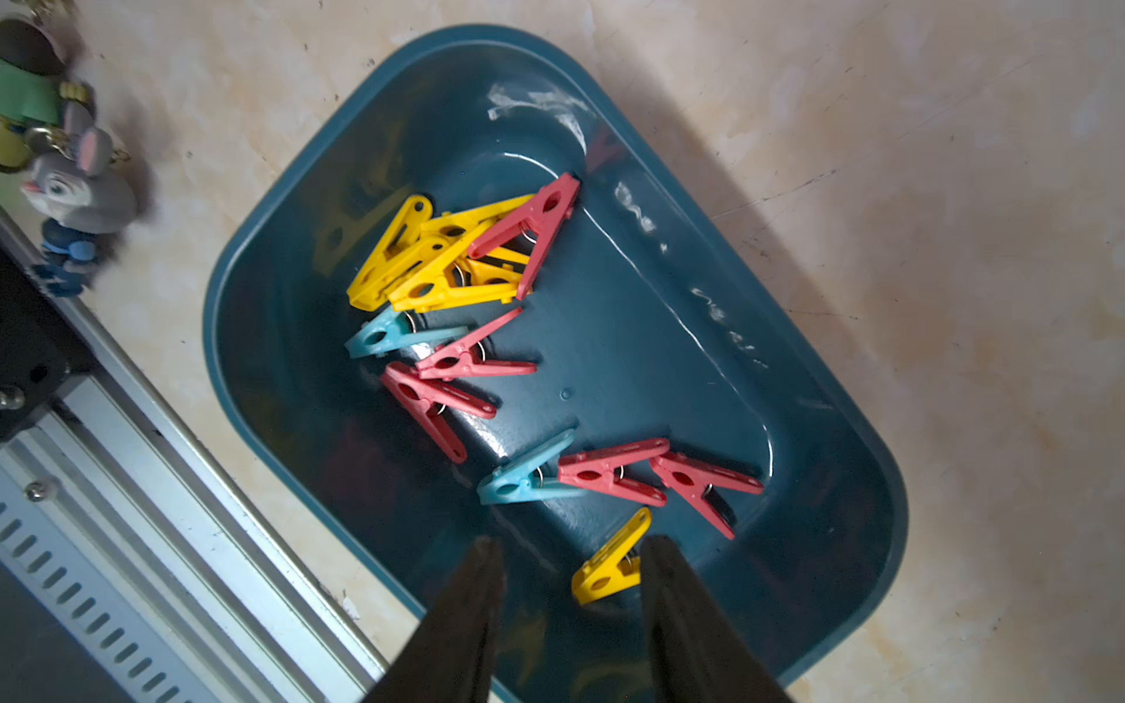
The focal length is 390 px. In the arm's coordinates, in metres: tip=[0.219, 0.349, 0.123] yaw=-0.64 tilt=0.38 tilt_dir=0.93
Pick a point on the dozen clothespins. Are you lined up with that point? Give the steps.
Dozen clothespins: pixel (464, 364)
Spot straight below the gripper: (566, 439)
Error right in the image ≈ -0.049 m
Error up in the image ≈ 0.034 m
Image right, in the arm's axes = (cos(yaw), sin(yaw)) = (cos(-0.64), sin(-0.64)) = (0.802, -0.597)
Image up, in the arm's axes = (-sin(yaw), cos(yaw)) = (0.597, 0.802)
Move = error right × image right + error up × image up = -0.049 × (0.802, -0.597) + 0.034 × (0.597, 0.802) = (-0.019, 0.057) m
Target = tip + move = (0.219, 0.349) + (-0.019, 0.057) = (0.200, 0.406) m
Distance to move = √((-0.019)² + 0.057²) = 0.060 m
Lined up (within 0.02 m)? 0.060 ≥ 0.02, so no
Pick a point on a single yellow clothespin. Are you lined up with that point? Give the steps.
Single yellow clothespin: pixel (610, 566)
Spot straight below the gripper: (566, 439)
Error right in the image ≈ 0.023 m
Error up in the image ≈ -0.063 m
Image right, in the arm's axes = (cos(yaw), sin(yaw)) = (cos(-0.64), sin(-0.64)) = (0.802, -0.597)
Image up, in the arm's axes = (-sin(yaw), cos(yaw)) = (0.597, 0.802)
Move = error right × image right + error up × image up = 0.023 × (0.802, -0.597) + (-0.063) × (0.597, 0.802) = (-0.019, -0.064) m
Target = tip + move = (0.219, 0.349) + (-0.019, -0.064) = (0.200, 0.285) m
Distance to move = √((-0.019)² + (-0.064)²) = 0.067 m
Lined up (within 0.02 m)? 0.067 ≥ 0.02, so no
